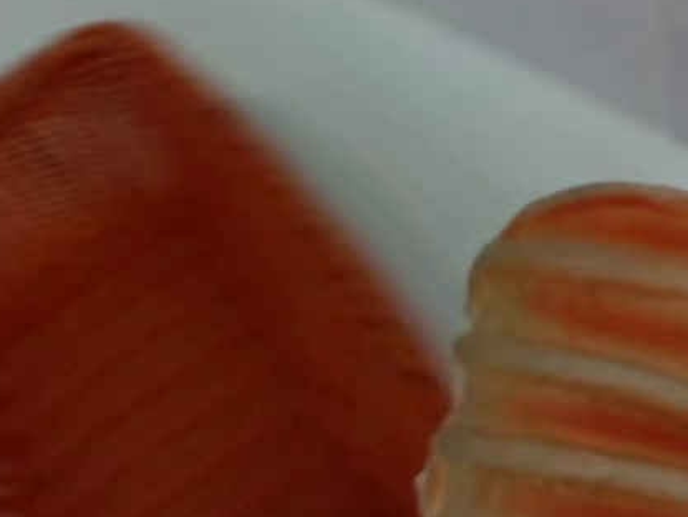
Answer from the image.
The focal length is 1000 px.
**So how far away from us is the spot at <392, 196> in this picture? Measure in mm. Roughly is fine. Format: JSON**
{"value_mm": 487}

**how far away is the spot at <73, 458> from the spot at <57, 287>
Measure in mm. Roughly is fine. Format: JSON**
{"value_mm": 86}

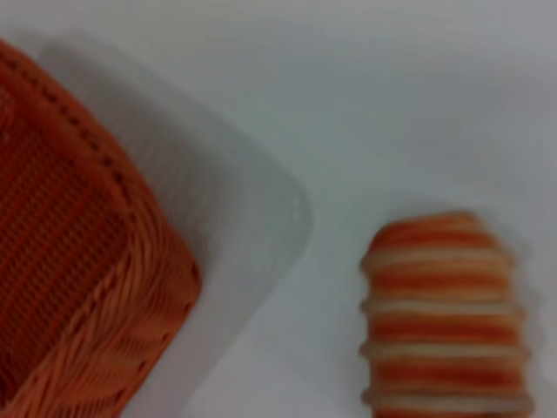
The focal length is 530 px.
**So how far away from us is the spot at <184, 391> in this picture? Measure in mm. Roughly is fine. Format: JSON**
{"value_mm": 344}

**how far away is the spot at <420, 123> from the spot at <147, 94>
Measure in mm. Roughly is fine. Format: JSON**
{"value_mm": 204}

